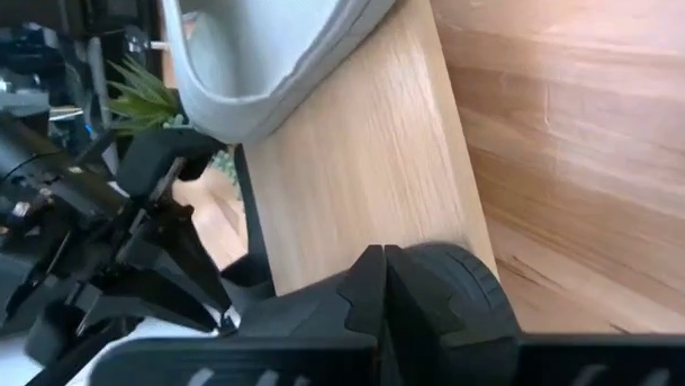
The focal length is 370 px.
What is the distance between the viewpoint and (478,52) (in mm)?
172

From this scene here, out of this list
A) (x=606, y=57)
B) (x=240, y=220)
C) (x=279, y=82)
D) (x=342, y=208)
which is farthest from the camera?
(x=240, y=220)

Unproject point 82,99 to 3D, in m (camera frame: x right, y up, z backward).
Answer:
(-0.736, 0.264, -1.045)

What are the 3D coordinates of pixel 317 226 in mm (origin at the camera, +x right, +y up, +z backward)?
(-15, -21, -225)

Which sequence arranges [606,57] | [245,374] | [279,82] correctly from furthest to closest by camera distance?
[279,82]
[606,57]
[245,374]

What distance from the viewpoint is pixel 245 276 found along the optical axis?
0.350m

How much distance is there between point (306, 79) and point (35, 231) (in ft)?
0.593

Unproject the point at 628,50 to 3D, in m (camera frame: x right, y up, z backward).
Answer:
(0.101, 0.051, -0.127)

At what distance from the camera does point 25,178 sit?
0.212 meters

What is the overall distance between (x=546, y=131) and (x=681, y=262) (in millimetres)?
67

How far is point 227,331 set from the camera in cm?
24.5

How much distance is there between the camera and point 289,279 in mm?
269

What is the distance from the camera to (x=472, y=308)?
2.58 inches

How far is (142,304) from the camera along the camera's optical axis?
0.238 m

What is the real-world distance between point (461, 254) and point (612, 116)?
0.077 m

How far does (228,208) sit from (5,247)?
293 millimetres

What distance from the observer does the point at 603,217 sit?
0.140 metres

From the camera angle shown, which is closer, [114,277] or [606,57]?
[606,57]

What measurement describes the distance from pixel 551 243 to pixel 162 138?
230 mm

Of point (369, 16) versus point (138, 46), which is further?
point (138, 46)

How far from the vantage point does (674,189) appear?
12.2cm

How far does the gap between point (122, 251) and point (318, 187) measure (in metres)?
0.130

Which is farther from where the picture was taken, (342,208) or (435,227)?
(342,208)
